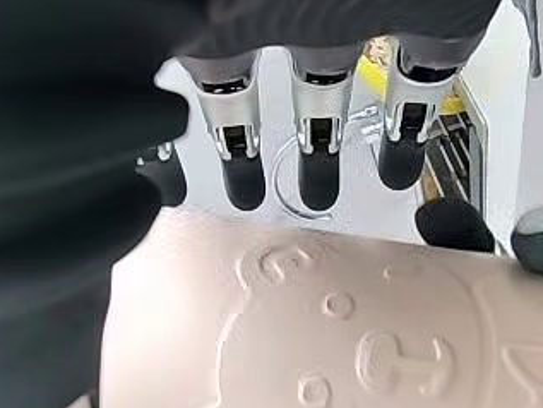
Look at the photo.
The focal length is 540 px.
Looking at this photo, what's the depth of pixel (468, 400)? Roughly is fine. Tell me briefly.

Roughly 101 mm from the viewpoint.

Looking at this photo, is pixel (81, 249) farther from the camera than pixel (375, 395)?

no

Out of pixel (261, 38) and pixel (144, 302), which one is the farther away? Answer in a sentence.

It would be pixel (144, 302).

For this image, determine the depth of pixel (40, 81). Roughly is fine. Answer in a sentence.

I'd estimate 55 mm.

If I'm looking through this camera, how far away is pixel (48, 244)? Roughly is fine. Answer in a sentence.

The camera is 58 mm from pixel (48, 244).

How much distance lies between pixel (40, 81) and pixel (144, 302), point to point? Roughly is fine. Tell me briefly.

Around 78 mm, point to point.

